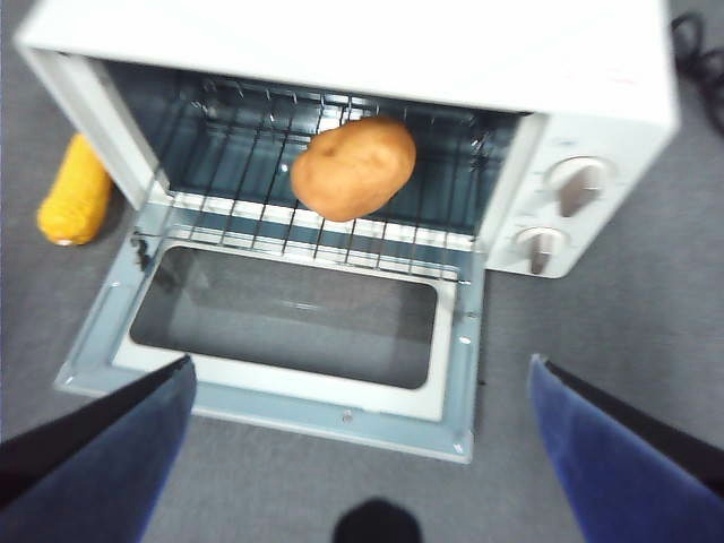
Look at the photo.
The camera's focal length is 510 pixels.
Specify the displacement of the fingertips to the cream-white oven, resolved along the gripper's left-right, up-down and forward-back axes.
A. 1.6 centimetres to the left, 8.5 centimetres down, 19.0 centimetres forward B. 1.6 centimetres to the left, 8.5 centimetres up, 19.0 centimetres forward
B. 1.6 centimetres to the left, 8.5 centimetres up, 19.0 centimetres forward
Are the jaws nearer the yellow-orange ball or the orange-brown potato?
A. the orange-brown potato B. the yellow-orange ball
A. the orange-brown potato
